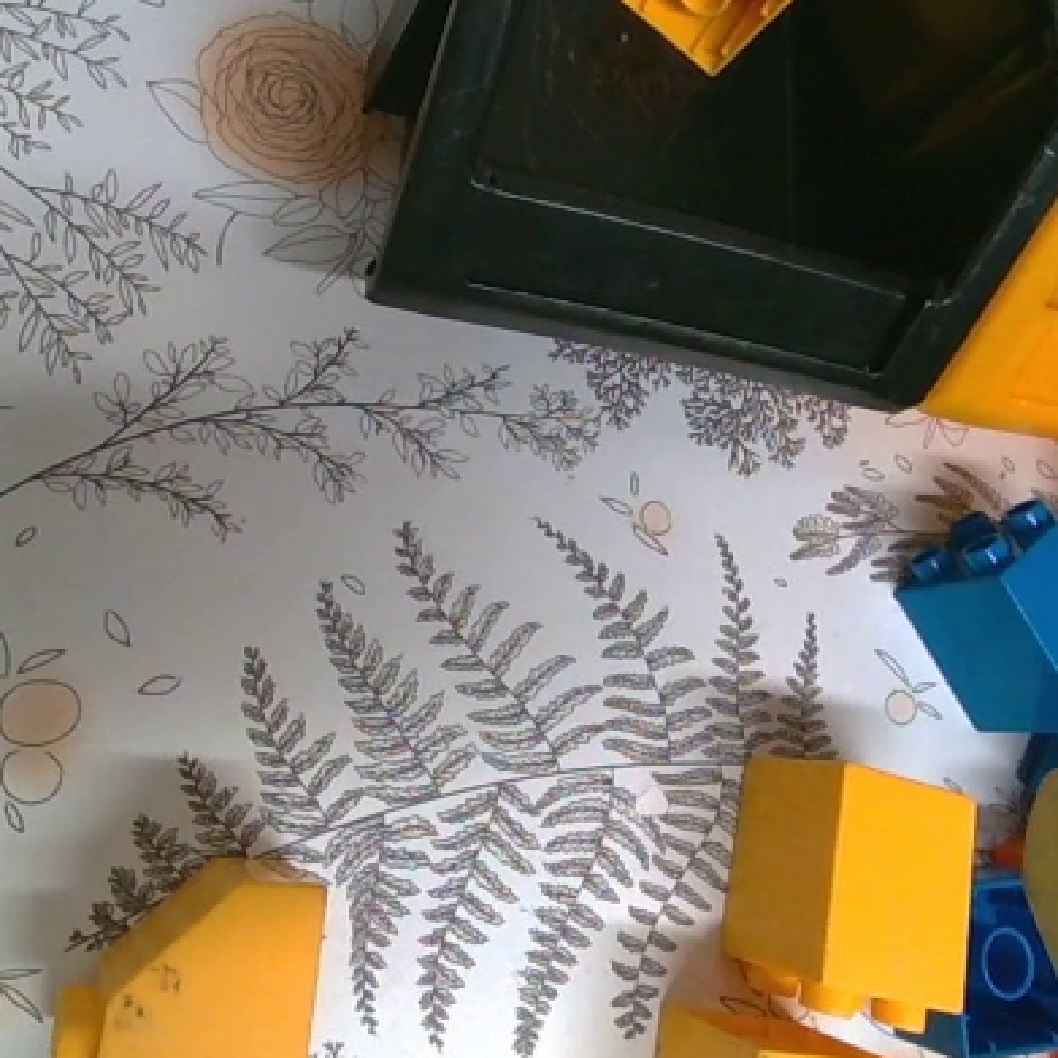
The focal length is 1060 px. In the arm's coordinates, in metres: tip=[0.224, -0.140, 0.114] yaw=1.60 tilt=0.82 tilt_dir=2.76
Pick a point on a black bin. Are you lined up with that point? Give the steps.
Black bin: at (691, 317)
Where the gripper would land if lowered straight down: (271, 791)
Offset right in the picture ~ 0.070 m
Offset up in the picture ~ 0.085 m
Picture right, in the arm's axes = (cos(yaw), sin(yaw)) = (cos(1.60), sin(1.60)) = (-0.029, 1.000)
Picture up, in the arm's axes = (-sin(yaw), cos(yaw)) = (-1.000, -0.029)
Move = offset right * picture right + offset up * picture up = 0.070 * (-0.029, 1.000) + 0.085 * (-1.000, -0.029) = (-0.087, 0.068) m
New position = tip + move = (0.224, -0.140) + (-0.087, 0.068) = (0.137, -0.072) m
Length of the move = sqrt((-0.087)**2 + 0.068**2) = 0.110 m
Lined up (within 0.02 m)? 0.110 >= 0.02, so no
